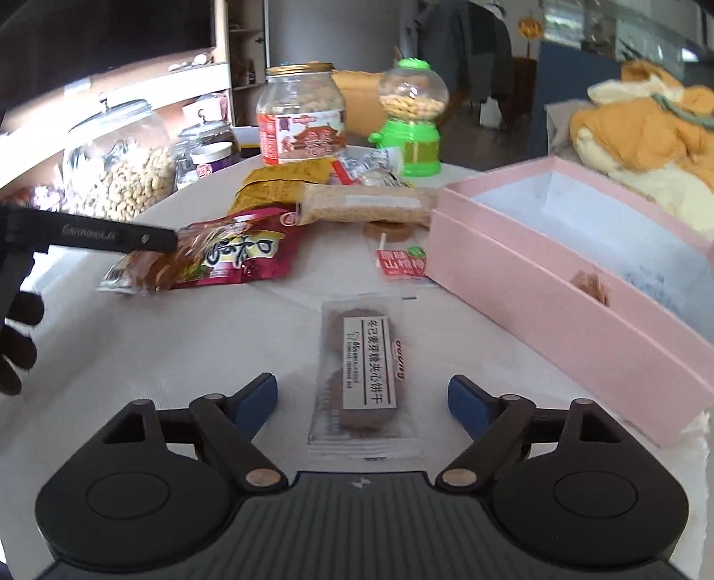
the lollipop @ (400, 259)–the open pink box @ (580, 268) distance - 130 millimetres
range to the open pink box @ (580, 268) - 137 millimetres
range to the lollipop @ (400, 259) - 238 millimetres
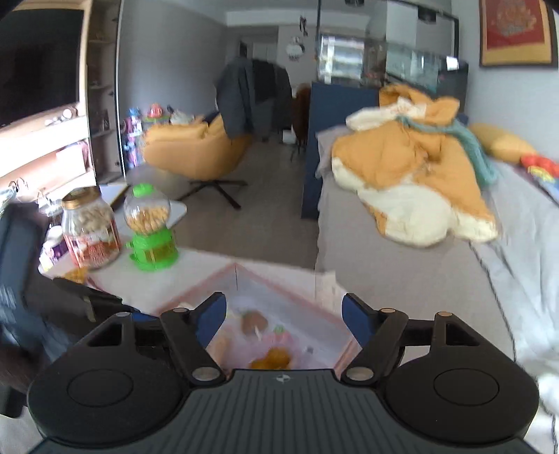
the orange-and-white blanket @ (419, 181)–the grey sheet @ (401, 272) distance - 340 millimetres
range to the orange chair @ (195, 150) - 1482 millimetres
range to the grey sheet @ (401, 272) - 583 millimetres
